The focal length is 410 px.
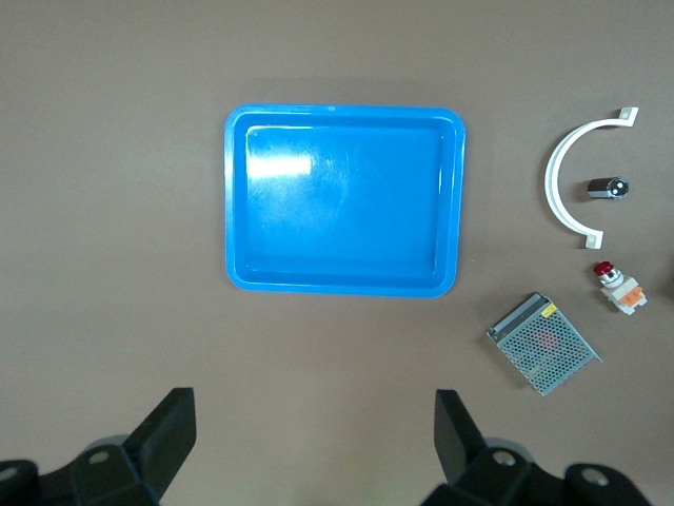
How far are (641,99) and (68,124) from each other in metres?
0.832

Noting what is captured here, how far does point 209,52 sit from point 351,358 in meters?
0.503

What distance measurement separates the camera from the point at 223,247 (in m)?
0.624

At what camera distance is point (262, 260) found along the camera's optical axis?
2.050ft

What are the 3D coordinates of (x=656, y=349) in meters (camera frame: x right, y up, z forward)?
(0.485, -0.141, 0.620)

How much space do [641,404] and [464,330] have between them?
30.4cm

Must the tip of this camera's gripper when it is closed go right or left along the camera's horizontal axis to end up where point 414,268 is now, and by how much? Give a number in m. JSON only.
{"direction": "right", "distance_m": 0.122}

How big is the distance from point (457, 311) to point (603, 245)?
0.773ft

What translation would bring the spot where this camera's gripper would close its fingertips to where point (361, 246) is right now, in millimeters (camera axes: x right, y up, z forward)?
(43, 79, 451)

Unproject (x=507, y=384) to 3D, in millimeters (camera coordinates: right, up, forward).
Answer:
(262, -199, 637)

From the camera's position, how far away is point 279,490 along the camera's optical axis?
0.679 metres

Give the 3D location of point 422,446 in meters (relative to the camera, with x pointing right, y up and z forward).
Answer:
(0.134, -0.306, 0.657)

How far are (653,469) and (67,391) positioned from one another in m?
0.957

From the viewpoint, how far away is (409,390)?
645 millimetres

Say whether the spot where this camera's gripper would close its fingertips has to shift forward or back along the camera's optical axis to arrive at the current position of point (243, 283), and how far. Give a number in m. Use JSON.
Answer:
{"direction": "forward", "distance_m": 0.443}

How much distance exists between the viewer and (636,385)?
630 millimetres

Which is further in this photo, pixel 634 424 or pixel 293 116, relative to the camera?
pixel 634 424

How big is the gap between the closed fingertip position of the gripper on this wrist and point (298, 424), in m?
0.541

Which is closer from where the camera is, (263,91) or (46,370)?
(263,91)

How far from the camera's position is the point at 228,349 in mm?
647

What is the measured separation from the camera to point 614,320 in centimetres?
61.6

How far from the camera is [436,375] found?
0.639m

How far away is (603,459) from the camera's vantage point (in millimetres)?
649

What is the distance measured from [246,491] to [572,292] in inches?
24.23
